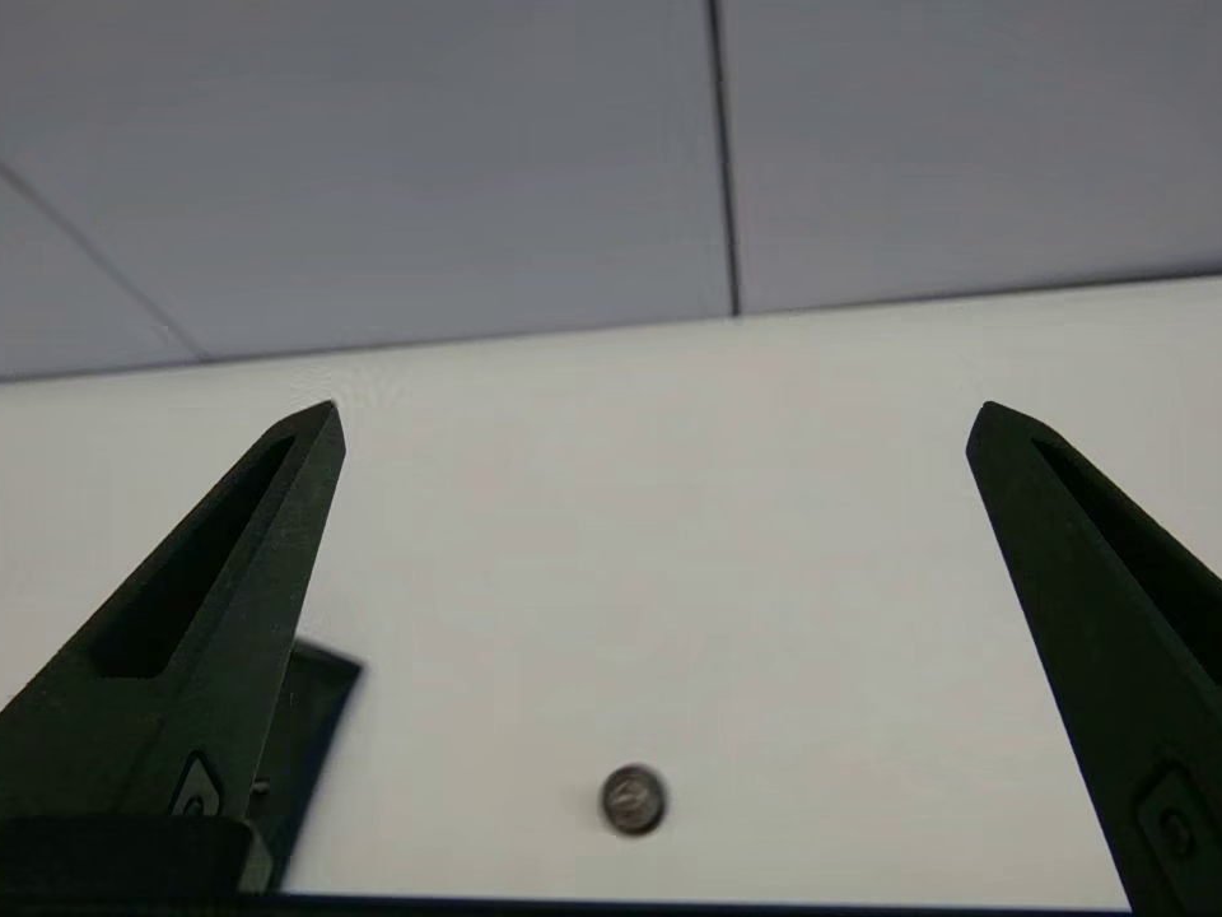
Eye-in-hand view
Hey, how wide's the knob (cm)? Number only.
3.3
